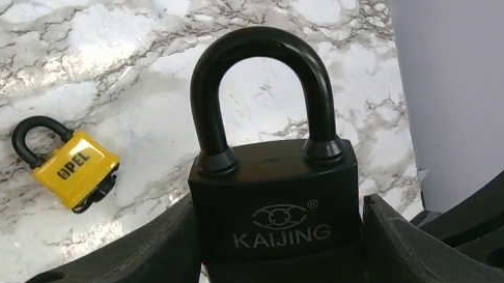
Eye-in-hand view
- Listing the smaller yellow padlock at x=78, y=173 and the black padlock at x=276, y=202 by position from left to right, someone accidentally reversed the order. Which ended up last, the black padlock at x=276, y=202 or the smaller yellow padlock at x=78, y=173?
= the smaller yellow padlock
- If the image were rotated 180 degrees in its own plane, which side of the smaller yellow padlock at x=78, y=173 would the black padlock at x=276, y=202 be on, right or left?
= left
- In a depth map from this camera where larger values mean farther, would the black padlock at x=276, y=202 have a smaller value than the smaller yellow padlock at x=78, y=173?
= yes
